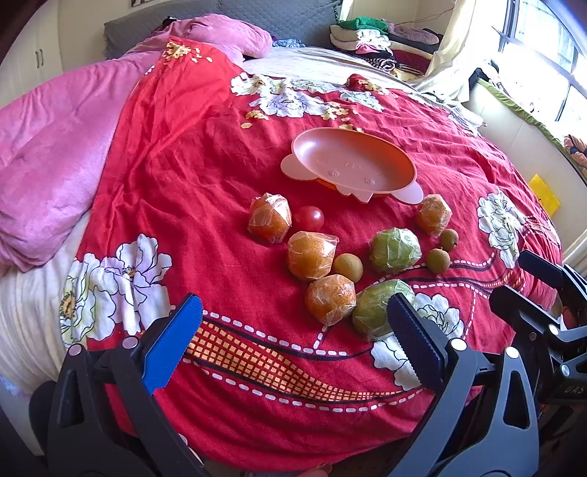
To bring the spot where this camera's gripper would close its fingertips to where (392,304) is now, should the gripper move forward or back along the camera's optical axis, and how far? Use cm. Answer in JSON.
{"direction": "back", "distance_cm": 2.5}

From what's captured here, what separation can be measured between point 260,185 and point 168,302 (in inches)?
5.96

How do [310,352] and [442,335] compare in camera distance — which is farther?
[310,352]

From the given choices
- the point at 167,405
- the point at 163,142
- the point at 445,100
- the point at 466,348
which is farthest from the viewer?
the point at 445,100

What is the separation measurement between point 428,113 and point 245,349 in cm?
68.9

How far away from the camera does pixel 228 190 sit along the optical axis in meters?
0.237

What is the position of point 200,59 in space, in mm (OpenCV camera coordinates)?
(-188, -358, 329)

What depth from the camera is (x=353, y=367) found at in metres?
0.139

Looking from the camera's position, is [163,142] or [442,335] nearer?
[442,335]

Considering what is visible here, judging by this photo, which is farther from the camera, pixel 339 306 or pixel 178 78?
pixel 178 78

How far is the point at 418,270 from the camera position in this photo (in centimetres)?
19.5

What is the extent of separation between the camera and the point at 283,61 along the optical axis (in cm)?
80.4

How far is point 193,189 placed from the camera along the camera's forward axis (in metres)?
0.227

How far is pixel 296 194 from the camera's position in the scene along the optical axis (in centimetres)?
23.4

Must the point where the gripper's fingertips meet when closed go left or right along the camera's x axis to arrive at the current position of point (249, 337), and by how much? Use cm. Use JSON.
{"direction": "left", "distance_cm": 3.0}

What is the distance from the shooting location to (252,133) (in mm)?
297

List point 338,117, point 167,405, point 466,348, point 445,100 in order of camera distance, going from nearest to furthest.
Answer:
point 466,348, point 167,405, point 338,117, point 445,100

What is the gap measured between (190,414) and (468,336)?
0.248 meters

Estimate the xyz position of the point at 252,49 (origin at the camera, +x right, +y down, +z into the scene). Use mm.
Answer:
(-182, -841, 760)

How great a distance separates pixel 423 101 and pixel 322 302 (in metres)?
0.721

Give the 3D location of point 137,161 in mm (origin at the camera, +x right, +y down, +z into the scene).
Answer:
(-219, -103, 251)

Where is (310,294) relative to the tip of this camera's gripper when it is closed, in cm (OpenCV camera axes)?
(1.3, 0.7, 2.7)

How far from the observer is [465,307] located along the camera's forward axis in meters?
0.165

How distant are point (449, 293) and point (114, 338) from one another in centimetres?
30.3

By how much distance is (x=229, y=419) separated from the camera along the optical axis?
4.57 inches

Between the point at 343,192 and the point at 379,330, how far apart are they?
5.05 inches

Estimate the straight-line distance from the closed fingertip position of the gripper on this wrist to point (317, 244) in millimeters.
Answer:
53
